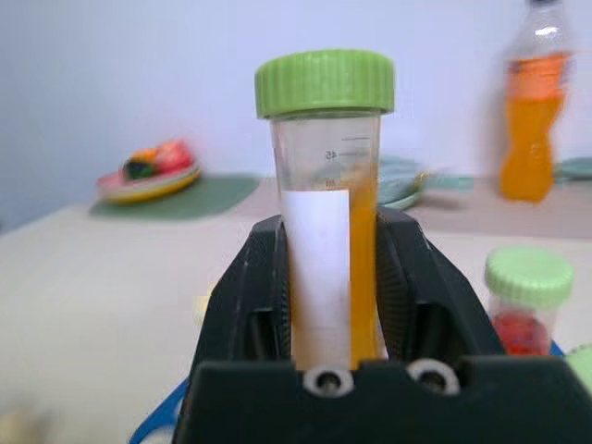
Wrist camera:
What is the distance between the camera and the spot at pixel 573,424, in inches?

1.9 inches.

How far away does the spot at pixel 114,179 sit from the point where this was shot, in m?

It's roughly 0.719 meters from the lens.

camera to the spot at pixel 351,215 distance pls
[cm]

8.1 centimeters, roughly.

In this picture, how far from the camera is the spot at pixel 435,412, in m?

The spot at pixel 435,412 sits about 0.051 meters away.

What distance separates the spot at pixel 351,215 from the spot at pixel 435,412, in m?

approx 0.042 meters

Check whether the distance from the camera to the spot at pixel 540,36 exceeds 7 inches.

yes

